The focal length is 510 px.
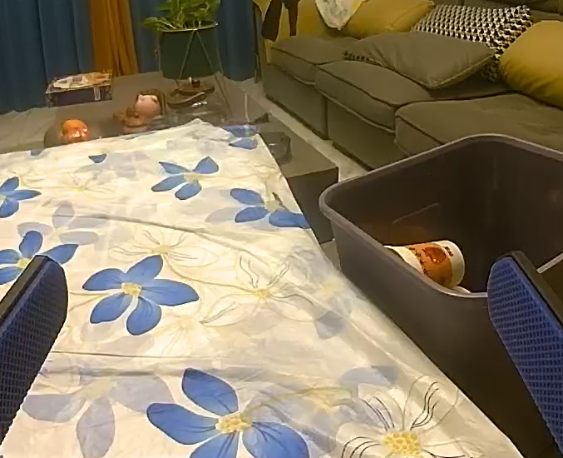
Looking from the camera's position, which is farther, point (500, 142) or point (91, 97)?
point (91, 97)

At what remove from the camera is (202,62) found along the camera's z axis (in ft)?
4.638

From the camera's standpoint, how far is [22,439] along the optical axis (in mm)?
278

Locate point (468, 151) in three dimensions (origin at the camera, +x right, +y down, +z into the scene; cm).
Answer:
(20.2, -7.7, 52.5)

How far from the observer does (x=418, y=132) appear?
1.537m

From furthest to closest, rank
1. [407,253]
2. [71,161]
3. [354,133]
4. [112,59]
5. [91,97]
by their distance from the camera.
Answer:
1. [112,59]
2. [354,133]
3. [91,97]
4. [71,161]
5. [407,253]

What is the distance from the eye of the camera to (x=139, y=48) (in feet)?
10.244

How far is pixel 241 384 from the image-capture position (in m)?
0.331

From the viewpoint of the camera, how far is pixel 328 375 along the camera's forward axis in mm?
334

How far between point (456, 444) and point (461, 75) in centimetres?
168.2

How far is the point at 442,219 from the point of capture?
1.768 feet

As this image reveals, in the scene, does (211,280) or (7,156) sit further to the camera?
(7,156)

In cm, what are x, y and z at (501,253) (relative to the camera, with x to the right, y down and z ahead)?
(24.6, 3.6, 54.5)

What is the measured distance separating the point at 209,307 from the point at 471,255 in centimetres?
31.7

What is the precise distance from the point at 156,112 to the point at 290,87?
122.3 cm

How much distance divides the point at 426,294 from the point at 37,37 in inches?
127.40

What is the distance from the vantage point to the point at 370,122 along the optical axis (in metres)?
1.817

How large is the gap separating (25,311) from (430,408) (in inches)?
10.39

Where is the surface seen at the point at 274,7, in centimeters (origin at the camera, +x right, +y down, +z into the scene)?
(-4.1, -121.9, 266.7)

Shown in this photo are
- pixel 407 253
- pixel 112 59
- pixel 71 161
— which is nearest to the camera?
pixel 407 253

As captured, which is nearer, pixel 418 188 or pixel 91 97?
pixel 418 188

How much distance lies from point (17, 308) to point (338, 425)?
9.66 inches

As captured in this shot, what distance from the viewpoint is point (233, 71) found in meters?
3.385
